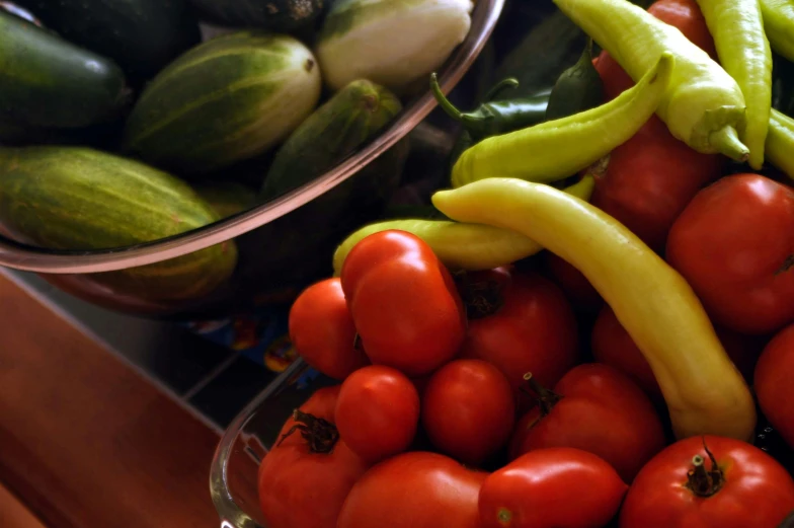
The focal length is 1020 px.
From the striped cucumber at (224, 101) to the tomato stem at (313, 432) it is 24 centimeters.
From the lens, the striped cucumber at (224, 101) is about 59 centimeters away.
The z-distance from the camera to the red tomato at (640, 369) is 43 centimeters.
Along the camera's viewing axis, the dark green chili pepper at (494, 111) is 51 centimeters out.
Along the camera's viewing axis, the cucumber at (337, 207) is 58 centimeters out.
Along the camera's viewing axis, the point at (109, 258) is 54 centimeters out.
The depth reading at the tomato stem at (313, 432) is 43 centimeters.
